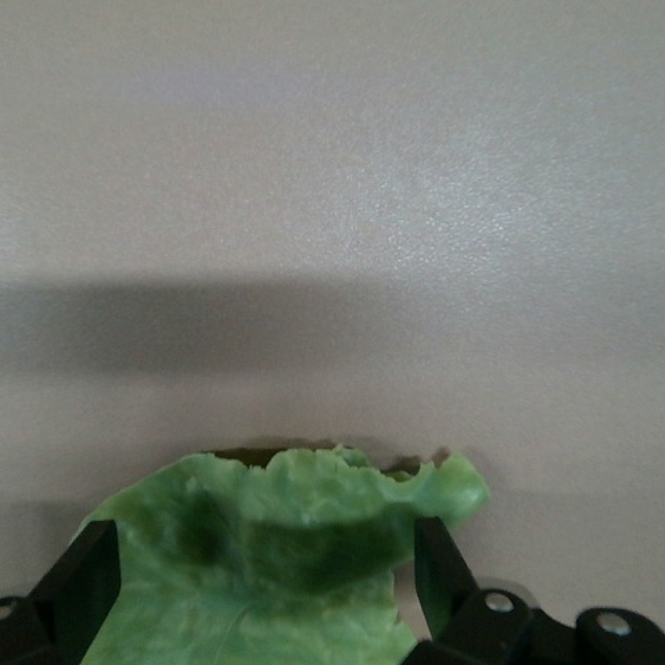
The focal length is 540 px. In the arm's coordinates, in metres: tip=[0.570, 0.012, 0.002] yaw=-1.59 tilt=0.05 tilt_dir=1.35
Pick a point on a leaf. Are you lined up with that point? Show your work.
Leaf: pixel (272, 554)
Where the gripper would land: (267, 529)
Gap right in the image ≈ 0.004 m
Gap up in the image ≈ 0.003 m
Image right, in the arm's axes = (cos(yaw), sin(yaw)) = (cos(-1.59), sin(-1.59)) = (-0.019, -1.000)
Image up, in the arm's axes = (-sin(yaw), cos(yaw)) = (1.000, -0.019)
Move = gap right × image right + gap up × image up = 0.004 × (-0.019, -1.000) + 0.003 × (1.000, -0.019) = (0.003, -0.004) m
Goal = tip + move = (0.570, 0.012) + (0.003, -0.004) = (0.573, 0.008) m
Distance to move = √(0.003² + (-0.004)²) = 0.005 m
Lined up (within 0.02 m)? 0.005 < 0.02, so yes
